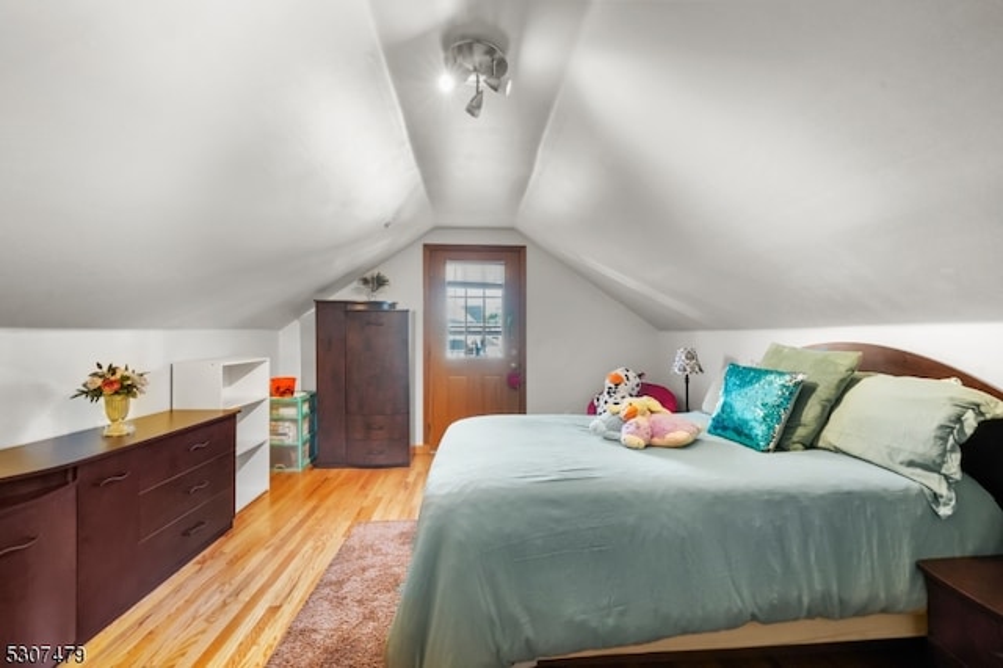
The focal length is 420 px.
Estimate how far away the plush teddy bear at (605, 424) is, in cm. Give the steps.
Opposite edges: (588, 426), (622, 426)
Real size ≈ 16.2 cm
Size in the image = 622 - 588 = 34 px
Depth = focal length * real size / size in the image = 420 * 16.2 / 34 = 200.1 cm
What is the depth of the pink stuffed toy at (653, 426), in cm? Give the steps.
Opposite edges: (619, 431), (701, 429)
Real size ≈ 37.0 cm
Size in the image = sqrt((701 - 619)^2 + (431 - 429)^2) = 82 px
Depth = focal length * real size / size in the image = 420 * 37.0 / 82 = 189.5 cm
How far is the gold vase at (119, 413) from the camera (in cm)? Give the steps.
Opposite edges: (118, 394), (118, 437)
Real size ≈ 19.9 cm
Size in the image = 437 - 394 = 43 px
Depth = focal length * real size / size in the image = 420 * 19.9 / 43 = 194.4 cm
